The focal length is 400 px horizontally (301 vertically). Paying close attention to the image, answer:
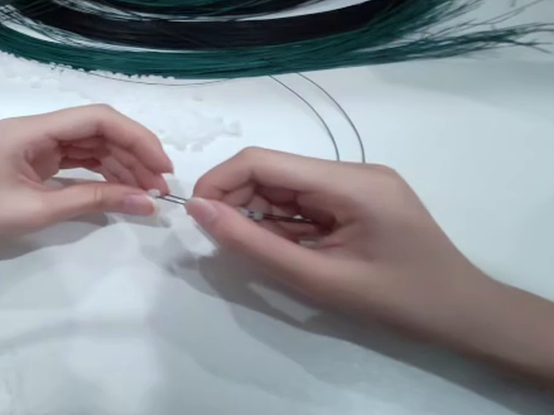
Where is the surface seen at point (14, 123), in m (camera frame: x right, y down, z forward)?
(-0.097, -0.042, 0.134)

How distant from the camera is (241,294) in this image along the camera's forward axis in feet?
0.701

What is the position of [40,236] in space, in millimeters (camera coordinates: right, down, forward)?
(-114, 26, 189)

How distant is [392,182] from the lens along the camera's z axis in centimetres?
17.4

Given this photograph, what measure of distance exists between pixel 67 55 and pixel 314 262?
0.245 m

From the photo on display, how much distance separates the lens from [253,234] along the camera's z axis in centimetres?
16.9

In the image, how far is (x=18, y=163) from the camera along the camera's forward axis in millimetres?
139

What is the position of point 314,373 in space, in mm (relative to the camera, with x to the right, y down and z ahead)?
(9, 87, 206)

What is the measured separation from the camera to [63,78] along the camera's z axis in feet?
0.801

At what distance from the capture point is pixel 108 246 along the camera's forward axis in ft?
0.660

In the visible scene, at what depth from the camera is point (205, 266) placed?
0.701ft

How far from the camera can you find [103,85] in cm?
25.1

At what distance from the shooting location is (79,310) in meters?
0.181

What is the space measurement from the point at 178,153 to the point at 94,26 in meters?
0.177
